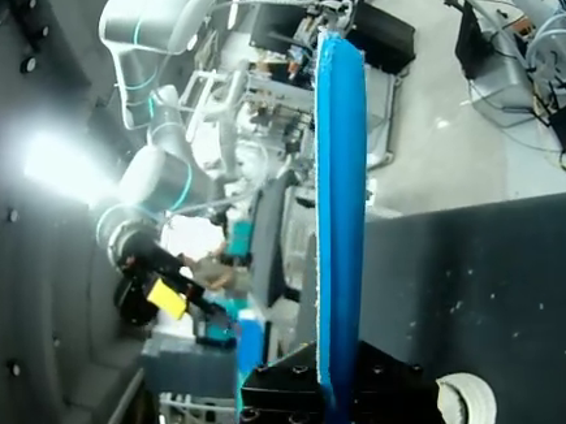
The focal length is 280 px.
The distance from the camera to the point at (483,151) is 37.8in.
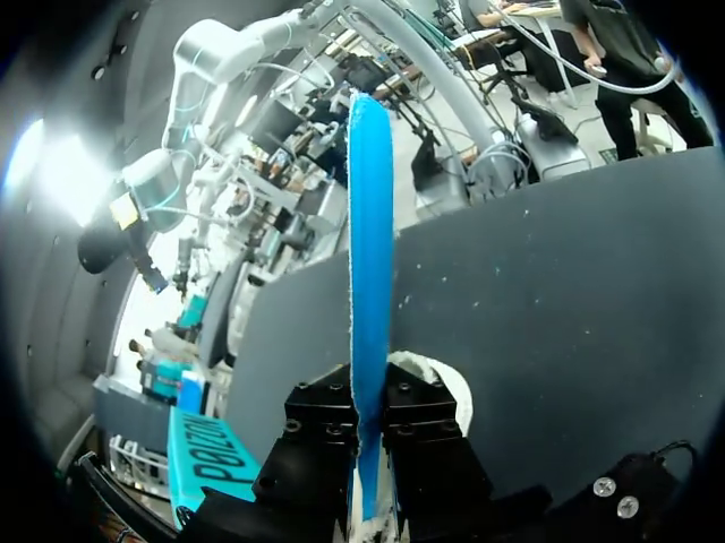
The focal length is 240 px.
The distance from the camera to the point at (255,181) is 71.8in.
